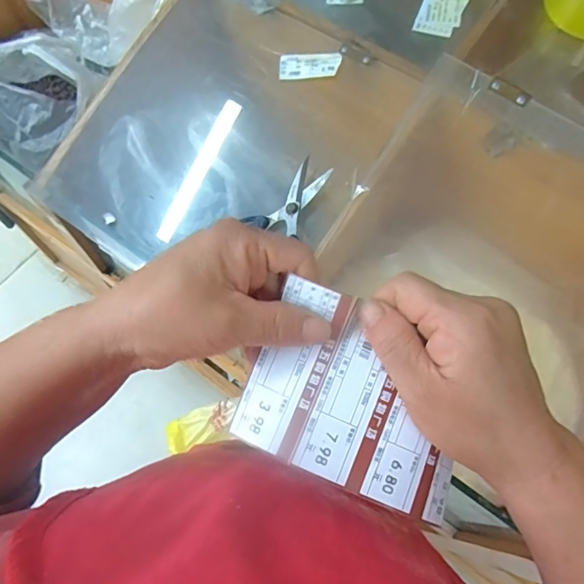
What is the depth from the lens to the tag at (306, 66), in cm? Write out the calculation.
Opposite edges: (279, 68), (340, 65)
Real span parallel to the image plane ~ 8.0 cm
Span in pixels = sqrt((340 - 279)**2 + (68 - 65)**2) = 61 px
Focal length ~ 460 px
Depth = focal length * real span / span in pixels = 460 * 8.0 / 61 = 60.3 cm
